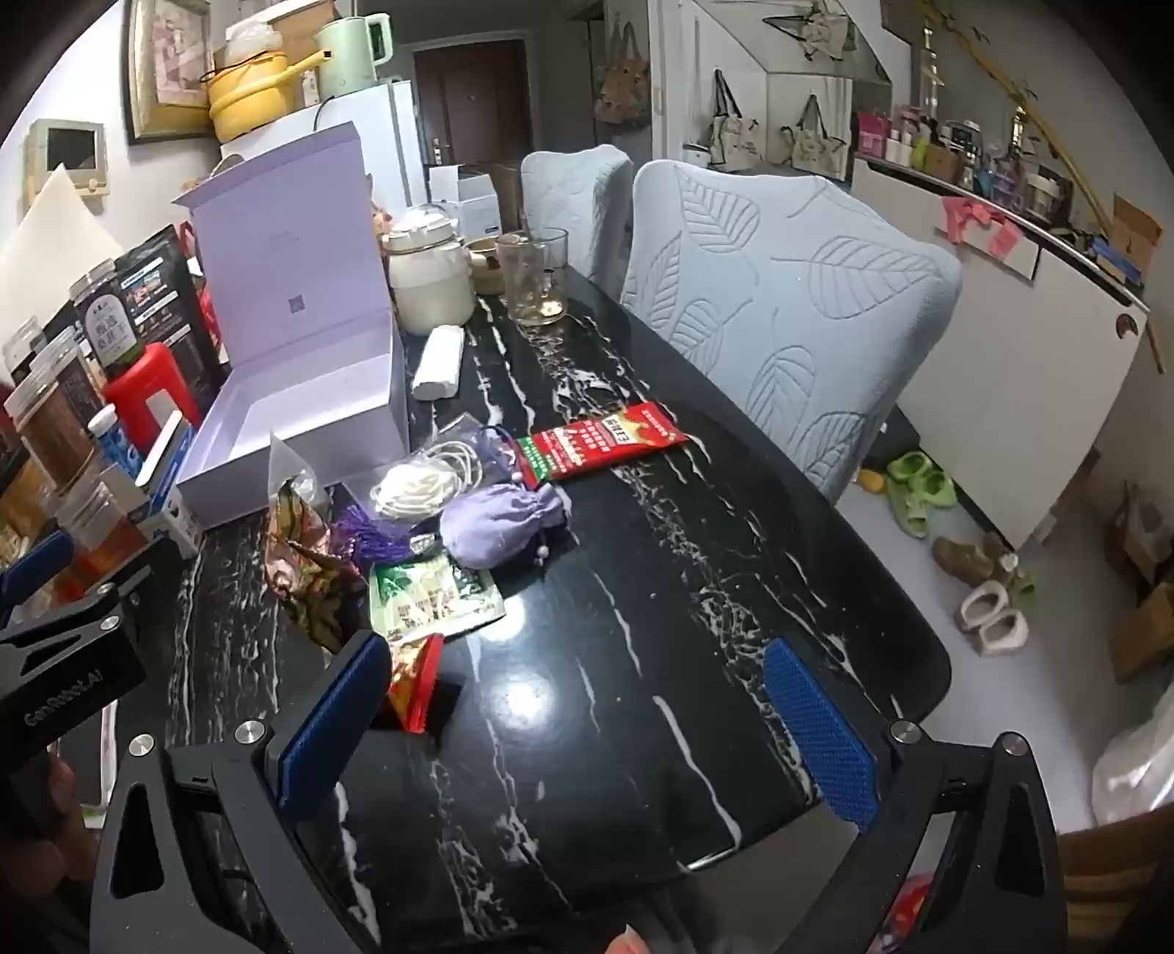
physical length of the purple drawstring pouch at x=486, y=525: 76mm
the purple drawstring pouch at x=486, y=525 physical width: 48mm
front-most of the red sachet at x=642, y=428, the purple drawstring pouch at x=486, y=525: the purple drawstring pouch
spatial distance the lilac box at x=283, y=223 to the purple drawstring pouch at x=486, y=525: 440mm
